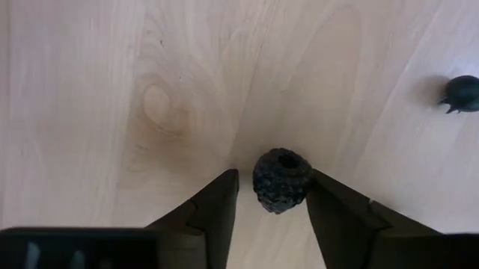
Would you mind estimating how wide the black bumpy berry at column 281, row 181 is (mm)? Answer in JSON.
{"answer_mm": 21}
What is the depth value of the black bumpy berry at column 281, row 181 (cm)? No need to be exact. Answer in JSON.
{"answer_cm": 8}
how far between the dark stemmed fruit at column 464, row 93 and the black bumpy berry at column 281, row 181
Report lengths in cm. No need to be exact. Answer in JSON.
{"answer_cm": 8}
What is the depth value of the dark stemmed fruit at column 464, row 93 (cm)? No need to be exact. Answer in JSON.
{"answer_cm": 9}
